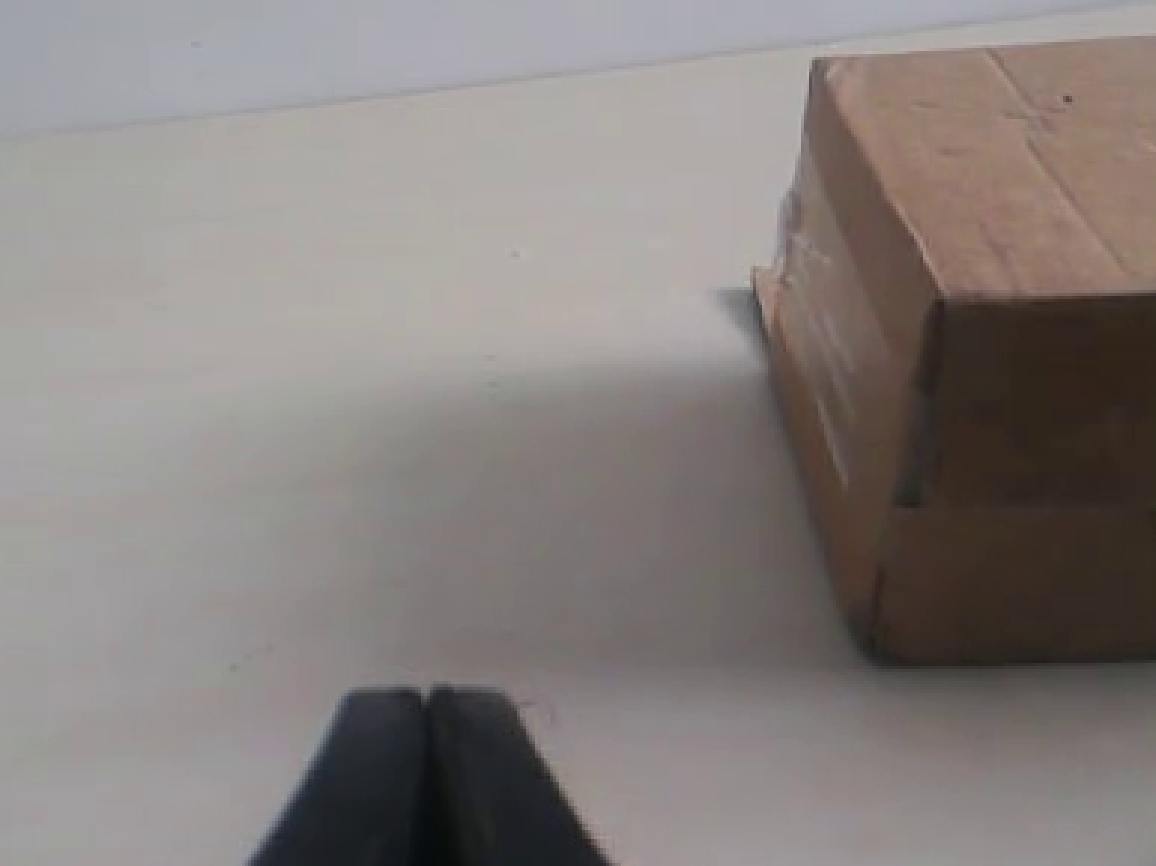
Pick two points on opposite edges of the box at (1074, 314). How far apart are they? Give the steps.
Actual size ≈ 16.4 cm
Endpoints: (1065, 43), (1086, 658)
Size in the image = √((1086 - 1065)² + (658 - 43)²) = 615 px
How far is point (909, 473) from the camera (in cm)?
32.7
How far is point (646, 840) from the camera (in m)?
0.33
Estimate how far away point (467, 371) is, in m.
0.49
